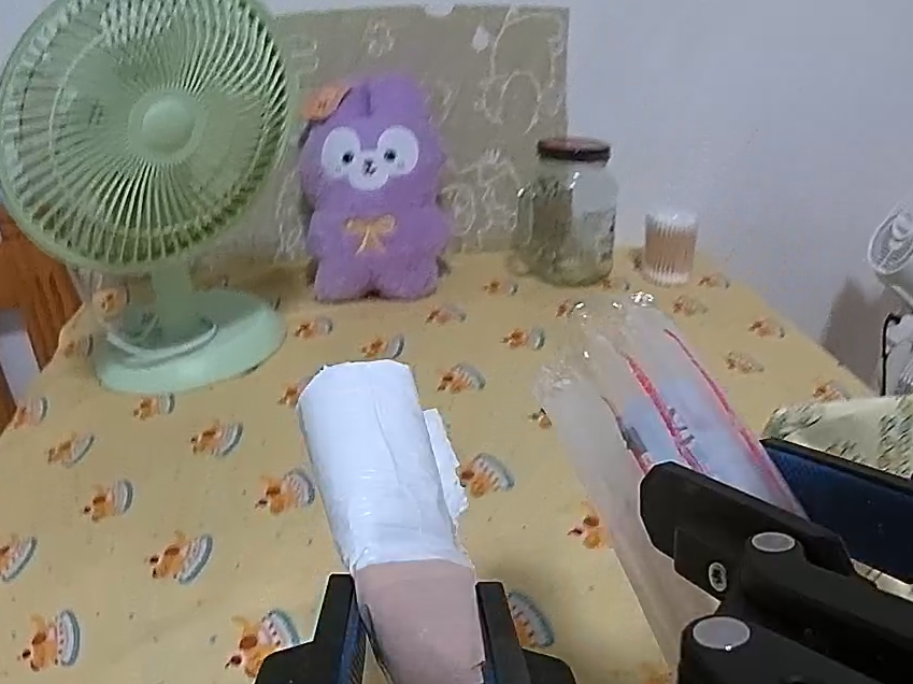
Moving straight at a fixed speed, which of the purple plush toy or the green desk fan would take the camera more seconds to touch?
the purple plush toy
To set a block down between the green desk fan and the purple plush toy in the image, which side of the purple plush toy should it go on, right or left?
left
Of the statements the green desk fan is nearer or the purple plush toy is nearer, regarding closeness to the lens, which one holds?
the green desk fan is nearer
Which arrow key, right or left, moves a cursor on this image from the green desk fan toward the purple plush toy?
right
